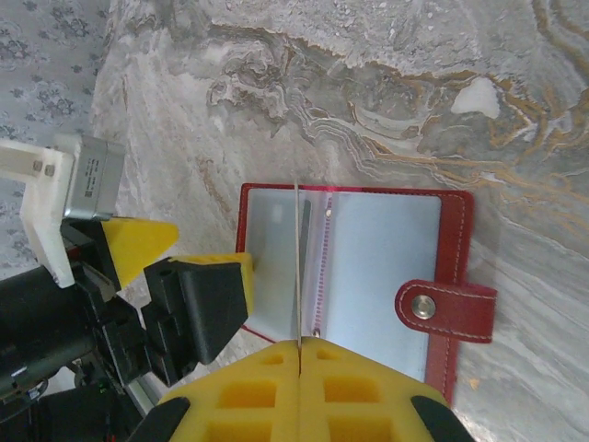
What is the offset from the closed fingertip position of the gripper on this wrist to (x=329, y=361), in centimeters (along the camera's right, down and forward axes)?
(0.6, -0.5, -1.5)

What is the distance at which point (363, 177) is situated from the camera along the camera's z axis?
202 mm

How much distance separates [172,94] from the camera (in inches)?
14.02

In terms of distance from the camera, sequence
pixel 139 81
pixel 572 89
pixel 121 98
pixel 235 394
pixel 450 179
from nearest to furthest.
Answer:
pixel 235 394 < pixel 572 89 < pixel 450 179 < pixel 139 81 < pixel 121 98

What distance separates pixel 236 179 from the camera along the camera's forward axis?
278 mm

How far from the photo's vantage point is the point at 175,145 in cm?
34.5

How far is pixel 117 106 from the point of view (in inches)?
17.65

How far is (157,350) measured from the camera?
0.612ft

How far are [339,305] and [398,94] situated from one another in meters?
0.120

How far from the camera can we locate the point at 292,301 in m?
0.227

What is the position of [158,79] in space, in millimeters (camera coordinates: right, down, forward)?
(-145, -150, 378)

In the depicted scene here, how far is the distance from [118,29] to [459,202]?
49.2cm

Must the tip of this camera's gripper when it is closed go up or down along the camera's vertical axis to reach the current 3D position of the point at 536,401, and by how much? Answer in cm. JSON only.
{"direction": "down", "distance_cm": 3.6}

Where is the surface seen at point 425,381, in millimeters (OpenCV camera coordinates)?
(62, 76, 170)

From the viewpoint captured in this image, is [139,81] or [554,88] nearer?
[554,88]

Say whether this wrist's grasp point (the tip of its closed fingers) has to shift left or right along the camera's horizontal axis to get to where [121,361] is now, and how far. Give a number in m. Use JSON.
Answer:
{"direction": "left", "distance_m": 0.091}

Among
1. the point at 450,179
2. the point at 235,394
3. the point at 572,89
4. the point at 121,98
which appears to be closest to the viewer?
the point at 235,394

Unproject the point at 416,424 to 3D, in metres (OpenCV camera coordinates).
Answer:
(0.019, 0.032, 0.055)

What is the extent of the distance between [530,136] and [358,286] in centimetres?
10.7

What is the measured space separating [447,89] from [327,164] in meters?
0.077

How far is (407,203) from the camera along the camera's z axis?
18.3 cm

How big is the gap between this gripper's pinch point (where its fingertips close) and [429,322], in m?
0.083

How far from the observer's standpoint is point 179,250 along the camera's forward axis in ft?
1.071

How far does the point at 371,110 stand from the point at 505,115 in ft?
0.227

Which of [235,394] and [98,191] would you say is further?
[98,191]

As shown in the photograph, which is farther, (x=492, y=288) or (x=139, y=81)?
(x=139, y=81)

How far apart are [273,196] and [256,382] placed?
0.589ft
